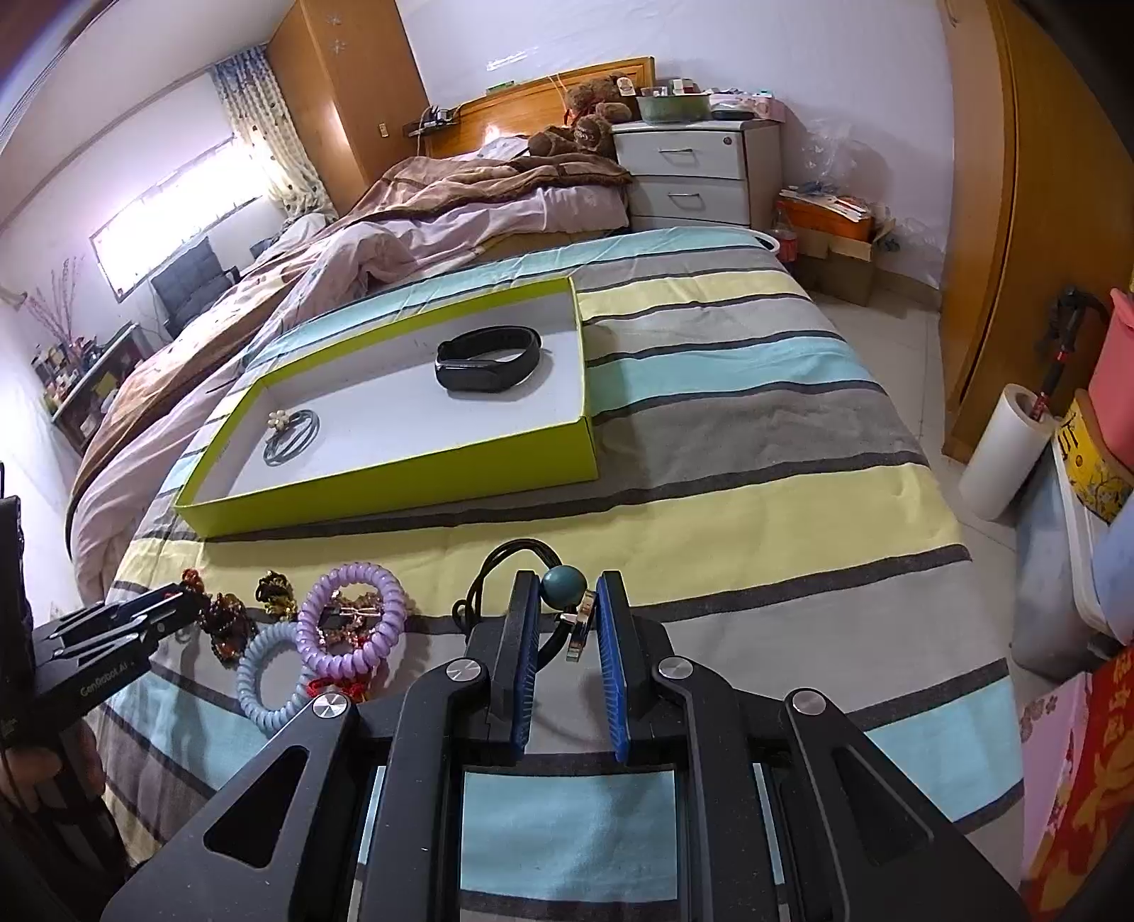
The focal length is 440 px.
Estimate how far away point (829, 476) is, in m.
0.16
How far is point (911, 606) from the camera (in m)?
0.11
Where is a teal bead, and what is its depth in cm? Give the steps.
Position in the image: (560, 587)
Endpoints: (563, 565), (563, 610)
Apparent size = 610 − 565 = 45 px
True size ≈ 1.2 cm
Distance = focal length × true size ÷ apparent size = 440 × 1.2 ÷ 45 = 11.7 cm
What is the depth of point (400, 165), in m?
1.73
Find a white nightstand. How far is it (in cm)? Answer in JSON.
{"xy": [702, 171], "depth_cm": 92.5}
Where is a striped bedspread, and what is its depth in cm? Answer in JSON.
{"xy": [765, 503], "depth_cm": 16.0}
